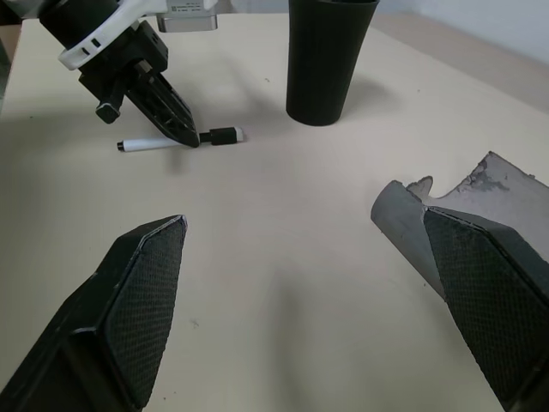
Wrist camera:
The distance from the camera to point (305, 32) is 10.6 inches.
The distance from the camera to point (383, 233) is 9.1 inches.
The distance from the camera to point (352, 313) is 7.4 inches.
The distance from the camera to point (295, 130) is 12.9 inches.
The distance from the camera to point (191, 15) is 8.6 inches.
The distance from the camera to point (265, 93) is 14.8 inches.
